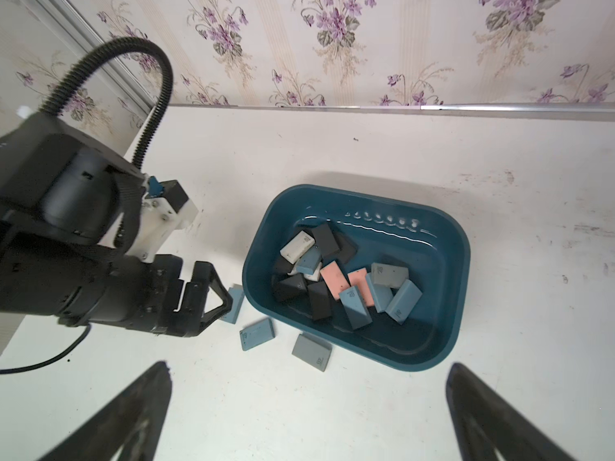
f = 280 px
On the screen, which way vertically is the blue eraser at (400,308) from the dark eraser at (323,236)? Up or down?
Down.
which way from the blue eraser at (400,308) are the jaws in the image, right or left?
Left.
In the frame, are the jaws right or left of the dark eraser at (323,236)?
Left.
